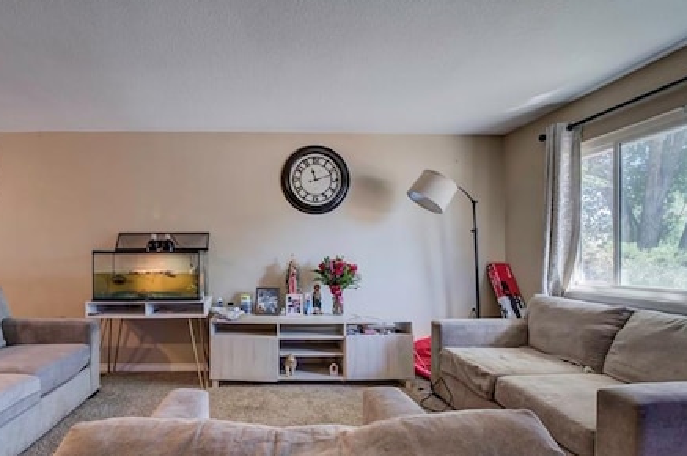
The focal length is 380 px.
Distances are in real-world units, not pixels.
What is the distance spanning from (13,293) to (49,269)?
41 centimetres

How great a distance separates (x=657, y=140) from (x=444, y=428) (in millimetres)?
2821

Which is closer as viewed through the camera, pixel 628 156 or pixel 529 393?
pixel 529 393

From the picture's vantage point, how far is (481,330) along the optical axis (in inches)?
117

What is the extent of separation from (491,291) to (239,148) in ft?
9.31

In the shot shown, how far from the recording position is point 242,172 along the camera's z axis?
3.57 metres

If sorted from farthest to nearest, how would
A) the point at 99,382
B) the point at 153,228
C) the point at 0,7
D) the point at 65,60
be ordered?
the point at 153,228
the point at 99,382
the point at 65,60
the point at 0,7

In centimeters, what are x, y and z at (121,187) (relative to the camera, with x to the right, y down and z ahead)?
(-214, -39, 333)

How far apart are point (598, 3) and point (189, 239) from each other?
10.5 ft

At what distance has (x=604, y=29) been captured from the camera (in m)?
2.30

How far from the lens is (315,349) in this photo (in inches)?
129

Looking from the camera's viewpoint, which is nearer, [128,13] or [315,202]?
[128,13]

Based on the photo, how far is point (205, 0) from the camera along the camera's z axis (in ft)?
5.60

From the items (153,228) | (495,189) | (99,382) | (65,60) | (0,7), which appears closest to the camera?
(0,7)

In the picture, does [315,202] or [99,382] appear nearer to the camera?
[99,382]

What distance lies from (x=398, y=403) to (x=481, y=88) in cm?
239

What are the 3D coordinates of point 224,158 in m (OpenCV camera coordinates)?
(-1.18, -0.67, 3.54)

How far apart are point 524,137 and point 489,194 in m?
0.58

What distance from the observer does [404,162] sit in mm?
3908

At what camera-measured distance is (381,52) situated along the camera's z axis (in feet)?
7.59

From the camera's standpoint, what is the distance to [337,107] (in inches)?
123

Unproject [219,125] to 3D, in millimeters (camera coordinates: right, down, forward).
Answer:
(-1166, -939, 3365)
